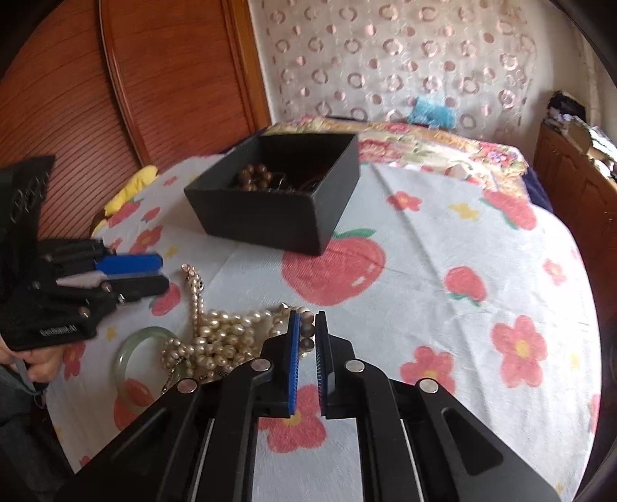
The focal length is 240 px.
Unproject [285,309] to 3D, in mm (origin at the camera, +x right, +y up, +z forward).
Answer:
(-15, -32, 154)

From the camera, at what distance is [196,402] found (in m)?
0.06

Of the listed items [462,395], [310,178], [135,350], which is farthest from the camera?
[310,178]

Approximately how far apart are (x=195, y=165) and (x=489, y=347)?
489 millimetres

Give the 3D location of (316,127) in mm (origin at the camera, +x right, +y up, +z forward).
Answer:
(47, 750, 1194)

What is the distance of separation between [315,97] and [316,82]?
0.469 feet

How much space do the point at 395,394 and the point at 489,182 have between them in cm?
101.0

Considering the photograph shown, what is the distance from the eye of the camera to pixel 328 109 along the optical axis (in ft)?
5.96

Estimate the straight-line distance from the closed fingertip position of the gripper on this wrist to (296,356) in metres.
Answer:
0.04

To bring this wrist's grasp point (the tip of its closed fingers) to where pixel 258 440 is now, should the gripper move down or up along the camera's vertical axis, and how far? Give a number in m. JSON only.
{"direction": "down", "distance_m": 0.062}

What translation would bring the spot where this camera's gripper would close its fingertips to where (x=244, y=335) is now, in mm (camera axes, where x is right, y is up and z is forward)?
(-40, -10, 10)

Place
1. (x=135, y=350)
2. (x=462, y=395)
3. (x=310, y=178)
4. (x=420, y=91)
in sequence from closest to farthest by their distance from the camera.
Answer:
1. (x=462, y=395)
2. (x=135, y=350)
3. (x=310, y=178)
4. (x=420, y=91)

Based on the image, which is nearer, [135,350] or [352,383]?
[352,383]

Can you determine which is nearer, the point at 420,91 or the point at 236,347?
the point at 236,347

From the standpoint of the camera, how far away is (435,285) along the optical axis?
0.15 metres

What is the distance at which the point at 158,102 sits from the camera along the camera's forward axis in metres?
0.67

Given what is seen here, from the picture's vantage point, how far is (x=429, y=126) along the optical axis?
1405 millimetres

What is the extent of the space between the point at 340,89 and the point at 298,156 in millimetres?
1940

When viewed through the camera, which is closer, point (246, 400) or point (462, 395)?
point (246, 400)

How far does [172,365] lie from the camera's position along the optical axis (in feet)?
0.42

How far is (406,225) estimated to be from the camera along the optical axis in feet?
0.64

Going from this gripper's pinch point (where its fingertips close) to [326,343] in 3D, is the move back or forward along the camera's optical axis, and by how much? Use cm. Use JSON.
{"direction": "back", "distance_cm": 3.7}

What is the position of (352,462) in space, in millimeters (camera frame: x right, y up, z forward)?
(23, -103, 87)

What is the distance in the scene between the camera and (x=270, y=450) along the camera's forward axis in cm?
9.6

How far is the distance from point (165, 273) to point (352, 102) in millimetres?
2084

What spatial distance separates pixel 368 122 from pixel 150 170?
3.803 ft

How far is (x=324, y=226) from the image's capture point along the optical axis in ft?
0.56
